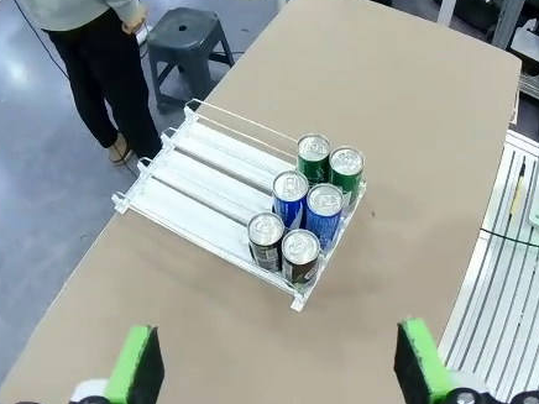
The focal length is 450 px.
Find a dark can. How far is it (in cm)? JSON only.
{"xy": [301, 245], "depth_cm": 60.0}
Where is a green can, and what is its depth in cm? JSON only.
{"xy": [345, 158], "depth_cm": 64.7}
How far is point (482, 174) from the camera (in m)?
0.795
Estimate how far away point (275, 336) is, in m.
0.662
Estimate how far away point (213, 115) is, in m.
0.875
